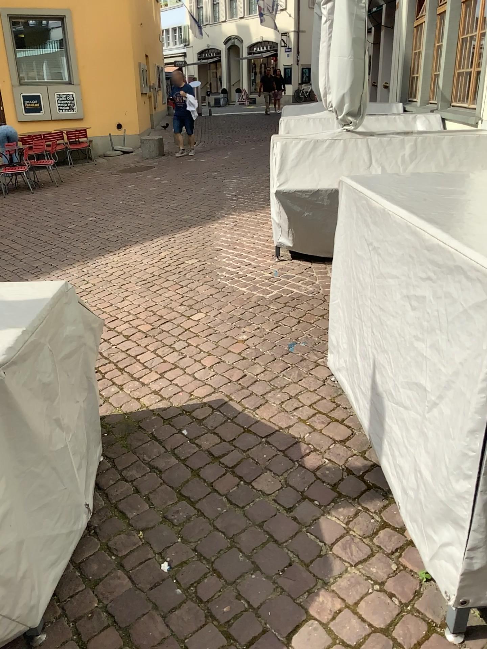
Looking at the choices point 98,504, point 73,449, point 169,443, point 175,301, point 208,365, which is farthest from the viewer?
point 175,301

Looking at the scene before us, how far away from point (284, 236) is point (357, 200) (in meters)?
2.21

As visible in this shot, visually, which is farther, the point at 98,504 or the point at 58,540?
the point at 98,504

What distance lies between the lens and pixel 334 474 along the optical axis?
2.08 m

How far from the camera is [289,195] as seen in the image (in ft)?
13.4

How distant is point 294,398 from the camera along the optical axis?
2.58 metres

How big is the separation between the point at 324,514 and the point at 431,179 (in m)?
1.36

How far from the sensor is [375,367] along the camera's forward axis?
1980mm

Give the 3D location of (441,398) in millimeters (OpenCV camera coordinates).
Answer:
(514, 209, 1395)

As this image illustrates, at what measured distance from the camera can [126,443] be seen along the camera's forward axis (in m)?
2.40

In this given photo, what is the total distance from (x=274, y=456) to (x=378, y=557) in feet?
2.05

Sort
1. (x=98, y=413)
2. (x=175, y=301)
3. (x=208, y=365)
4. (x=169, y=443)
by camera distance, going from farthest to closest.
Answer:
(x=175, y=301), (x=208, y=365), (x=98, y=413), (x=169, y=443)

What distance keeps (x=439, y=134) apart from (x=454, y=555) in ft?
11.6

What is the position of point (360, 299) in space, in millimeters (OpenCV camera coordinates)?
(463, -72, 2121)

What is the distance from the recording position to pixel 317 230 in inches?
163

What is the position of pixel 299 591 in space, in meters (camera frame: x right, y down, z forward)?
(0.17, 0.83, 1.63)

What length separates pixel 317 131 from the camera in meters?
4.13

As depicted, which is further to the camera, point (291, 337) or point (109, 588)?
point (291, 337)

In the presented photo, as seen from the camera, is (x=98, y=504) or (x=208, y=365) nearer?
(x=98, y=504)

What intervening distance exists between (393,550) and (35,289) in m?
1.48

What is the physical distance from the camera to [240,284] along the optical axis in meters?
4.04

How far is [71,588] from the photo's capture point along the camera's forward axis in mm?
1725

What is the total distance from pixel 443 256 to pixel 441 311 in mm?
151
